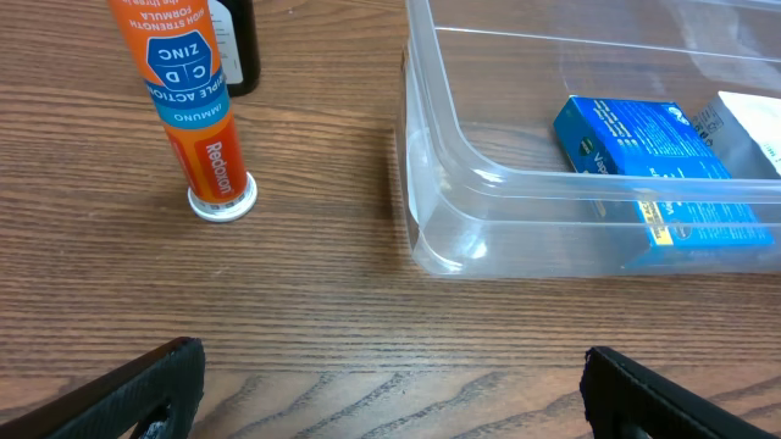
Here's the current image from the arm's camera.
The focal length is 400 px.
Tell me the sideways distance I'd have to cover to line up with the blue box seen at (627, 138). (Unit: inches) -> Should be 5.6 inches to the right.
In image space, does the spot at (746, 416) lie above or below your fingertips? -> The spot at (746, 416) appears below the fingertips in the image.
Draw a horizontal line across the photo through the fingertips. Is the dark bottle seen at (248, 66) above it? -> Yes.
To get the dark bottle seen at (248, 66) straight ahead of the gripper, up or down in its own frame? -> Move up.
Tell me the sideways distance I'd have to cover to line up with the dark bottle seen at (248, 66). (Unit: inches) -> Should be 3.4 inches to the left.
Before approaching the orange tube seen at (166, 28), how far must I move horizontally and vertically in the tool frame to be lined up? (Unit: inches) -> The gripper should go 2.6 inches to the left and 2.8 inches up.
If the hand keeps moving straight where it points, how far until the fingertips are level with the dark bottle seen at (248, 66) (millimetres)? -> It's 183 millimetres.
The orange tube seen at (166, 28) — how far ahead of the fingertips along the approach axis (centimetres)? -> The orange tube seen at (166, 28): 6.0 centimetres.
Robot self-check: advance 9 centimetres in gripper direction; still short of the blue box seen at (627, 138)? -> yes
